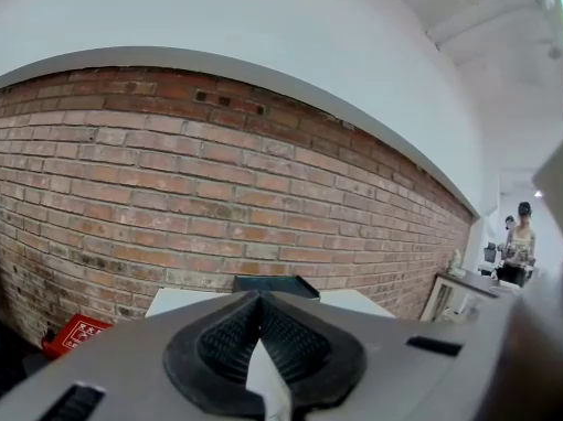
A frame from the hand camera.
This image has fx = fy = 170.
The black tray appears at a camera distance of 532 millimetres.
